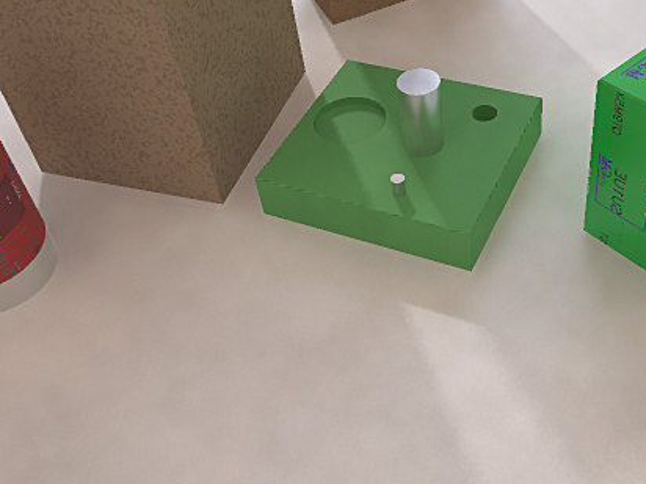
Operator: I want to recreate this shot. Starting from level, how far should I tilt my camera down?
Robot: 46°
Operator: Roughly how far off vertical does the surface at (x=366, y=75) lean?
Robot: 90°
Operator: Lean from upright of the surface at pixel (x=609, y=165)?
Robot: 0°
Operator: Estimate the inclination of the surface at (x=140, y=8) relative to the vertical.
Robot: 0°
